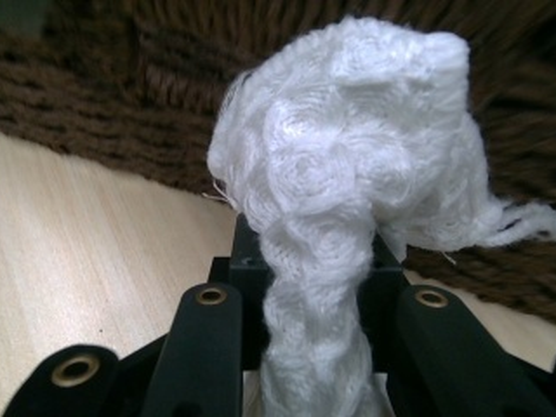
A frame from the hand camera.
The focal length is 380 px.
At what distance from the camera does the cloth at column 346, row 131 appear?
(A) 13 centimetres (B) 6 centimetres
(B) 6 centimetres
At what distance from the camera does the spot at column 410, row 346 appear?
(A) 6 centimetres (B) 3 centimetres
(A) 6 centimetres
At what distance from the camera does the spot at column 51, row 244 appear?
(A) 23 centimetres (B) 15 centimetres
(B) 15 centimetres
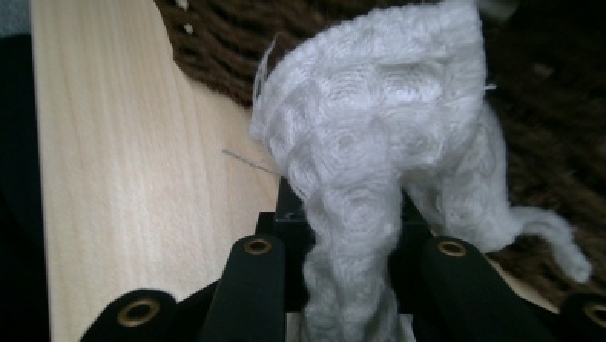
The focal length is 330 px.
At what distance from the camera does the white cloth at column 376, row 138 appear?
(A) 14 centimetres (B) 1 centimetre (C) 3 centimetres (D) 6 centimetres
(D) 6 centimetres
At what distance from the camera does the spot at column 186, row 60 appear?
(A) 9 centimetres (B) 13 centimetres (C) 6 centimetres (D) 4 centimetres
(B) 13 centimetres
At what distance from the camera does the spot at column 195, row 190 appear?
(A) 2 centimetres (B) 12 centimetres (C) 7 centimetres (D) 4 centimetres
(B) 12 centimetres
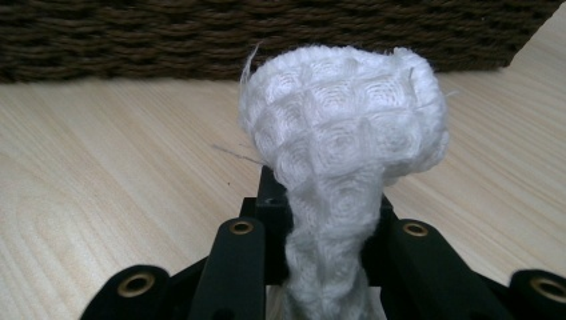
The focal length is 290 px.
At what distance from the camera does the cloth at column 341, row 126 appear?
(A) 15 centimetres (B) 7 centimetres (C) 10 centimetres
(B) 7 centimetres
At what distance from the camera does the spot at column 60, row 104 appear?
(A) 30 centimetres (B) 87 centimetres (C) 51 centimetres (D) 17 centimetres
(D) 17 centimetres
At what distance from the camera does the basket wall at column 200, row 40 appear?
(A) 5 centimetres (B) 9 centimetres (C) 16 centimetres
(C) 16 centimetres
